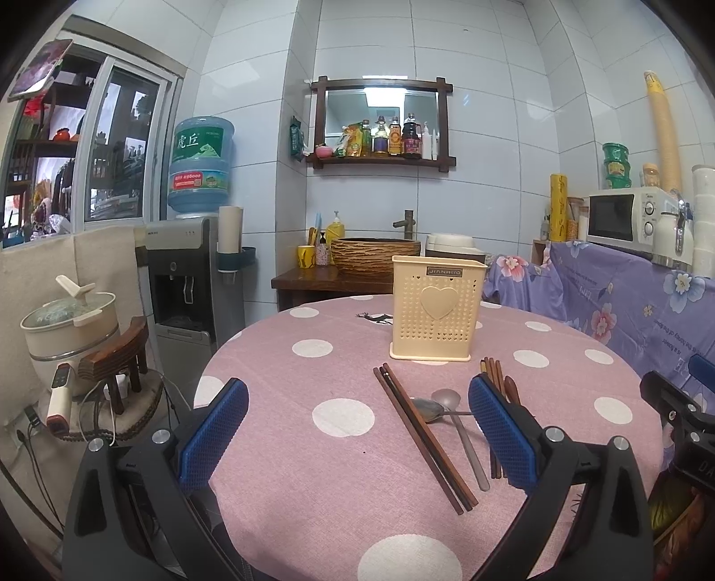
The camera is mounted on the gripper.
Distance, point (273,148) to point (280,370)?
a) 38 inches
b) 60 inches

a

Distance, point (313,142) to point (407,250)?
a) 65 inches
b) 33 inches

b

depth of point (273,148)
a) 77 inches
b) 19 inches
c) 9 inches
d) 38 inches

d

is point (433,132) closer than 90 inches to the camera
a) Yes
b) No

a

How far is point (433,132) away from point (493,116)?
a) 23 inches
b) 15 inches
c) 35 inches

b

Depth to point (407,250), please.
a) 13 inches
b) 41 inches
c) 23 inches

b

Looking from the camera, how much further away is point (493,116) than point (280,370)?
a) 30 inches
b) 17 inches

a

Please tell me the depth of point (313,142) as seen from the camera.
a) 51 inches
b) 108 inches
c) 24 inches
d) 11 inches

a

